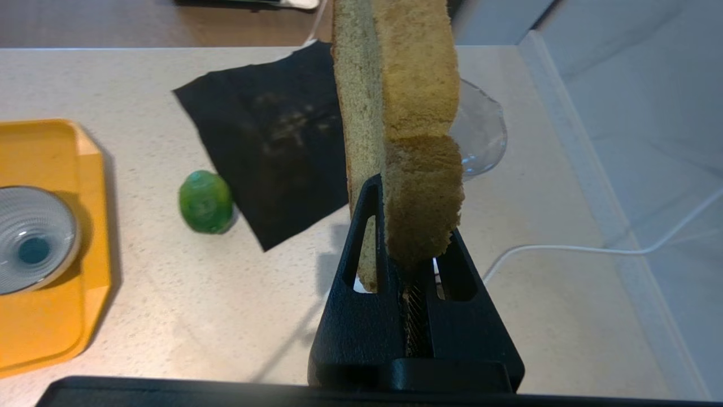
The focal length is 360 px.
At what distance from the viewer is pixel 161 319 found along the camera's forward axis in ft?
1.44

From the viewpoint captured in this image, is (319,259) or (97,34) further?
(97,34)

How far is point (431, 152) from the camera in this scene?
0.08 metres

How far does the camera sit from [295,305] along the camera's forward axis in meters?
0.48

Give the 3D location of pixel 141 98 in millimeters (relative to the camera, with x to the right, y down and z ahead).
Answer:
(-329, -156, 539)

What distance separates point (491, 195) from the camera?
2.052 ft

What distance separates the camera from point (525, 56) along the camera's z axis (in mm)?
795

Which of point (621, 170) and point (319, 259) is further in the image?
point (621, 170)

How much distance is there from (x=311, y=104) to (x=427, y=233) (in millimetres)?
552

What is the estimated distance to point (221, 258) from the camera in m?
0.48

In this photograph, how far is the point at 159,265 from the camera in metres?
0.46

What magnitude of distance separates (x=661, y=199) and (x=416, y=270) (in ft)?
2.15

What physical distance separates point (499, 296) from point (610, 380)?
21.2cm

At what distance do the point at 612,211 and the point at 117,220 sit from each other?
2.526 ft

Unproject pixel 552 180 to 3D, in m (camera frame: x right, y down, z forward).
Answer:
(0.348, -0.042, 0.672)

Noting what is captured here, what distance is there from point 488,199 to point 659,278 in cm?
29.7

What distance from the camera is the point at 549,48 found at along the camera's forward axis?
741 mm

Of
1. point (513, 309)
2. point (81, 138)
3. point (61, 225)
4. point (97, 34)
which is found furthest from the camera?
point (97, 34)

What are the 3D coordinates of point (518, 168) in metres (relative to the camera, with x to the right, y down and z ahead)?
(0.281, -0.063, 0.663)

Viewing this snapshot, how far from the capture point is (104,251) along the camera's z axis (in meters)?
0.43

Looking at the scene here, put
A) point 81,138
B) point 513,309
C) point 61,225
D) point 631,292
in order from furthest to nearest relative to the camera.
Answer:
point 631,292 → point 513,309 → point 81,138 → point 61,225

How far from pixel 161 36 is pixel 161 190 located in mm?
1393

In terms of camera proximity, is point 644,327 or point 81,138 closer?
point 81,138
